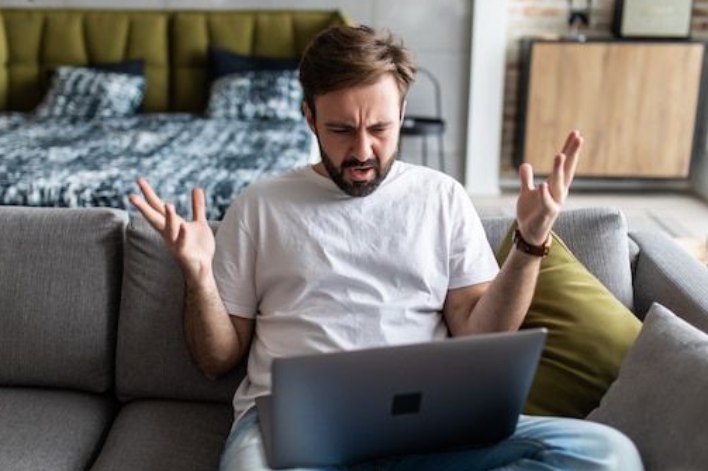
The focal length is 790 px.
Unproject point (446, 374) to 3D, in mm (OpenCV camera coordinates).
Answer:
(130, 195, 1110)

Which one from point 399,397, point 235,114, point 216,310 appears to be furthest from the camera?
point 235,114

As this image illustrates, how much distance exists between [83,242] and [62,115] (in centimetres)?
267

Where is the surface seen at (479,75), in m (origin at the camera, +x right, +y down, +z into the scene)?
(0.72, -0.93, 4.57)

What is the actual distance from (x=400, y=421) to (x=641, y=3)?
12.4 ft

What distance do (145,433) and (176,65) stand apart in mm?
3295

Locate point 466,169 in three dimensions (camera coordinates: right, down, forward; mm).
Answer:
(671, -394, 4713)

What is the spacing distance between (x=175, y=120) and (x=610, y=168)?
7.91 feet

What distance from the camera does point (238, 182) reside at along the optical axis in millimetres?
2756

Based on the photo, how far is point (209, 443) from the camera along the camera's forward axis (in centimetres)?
150

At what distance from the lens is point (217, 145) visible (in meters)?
3.43

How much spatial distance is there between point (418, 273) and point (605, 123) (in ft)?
10.8

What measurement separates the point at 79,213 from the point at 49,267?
0.13 m

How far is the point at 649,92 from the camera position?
432 cm

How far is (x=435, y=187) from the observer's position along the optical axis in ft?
4.94

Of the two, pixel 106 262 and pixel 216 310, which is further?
pixel 106 262

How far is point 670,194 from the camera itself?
4644 mm

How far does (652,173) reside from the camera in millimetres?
4460

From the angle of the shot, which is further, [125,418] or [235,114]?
[235,114]

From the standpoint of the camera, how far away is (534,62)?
4308mm

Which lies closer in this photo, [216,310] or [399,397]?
[399,397]

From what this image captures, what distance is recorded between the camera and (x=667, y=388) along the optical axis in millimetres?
1206

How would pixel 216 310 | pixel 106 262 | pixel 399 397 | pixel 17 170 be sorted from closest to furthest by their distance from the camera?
pixel 399 397 < pixel 216 310 < pixel 106 262 < pixel 17 170
